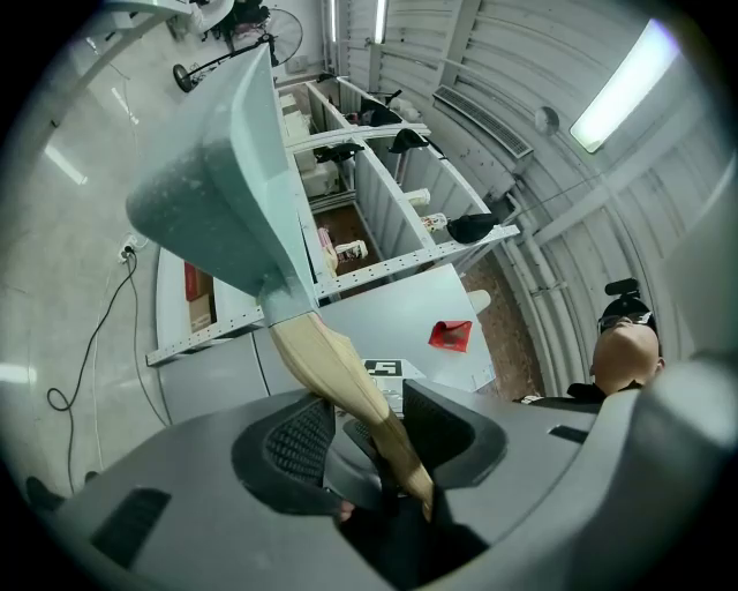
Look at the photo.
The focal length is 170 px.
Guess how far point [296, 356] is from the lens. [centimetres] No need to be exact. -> 11 centimeters.
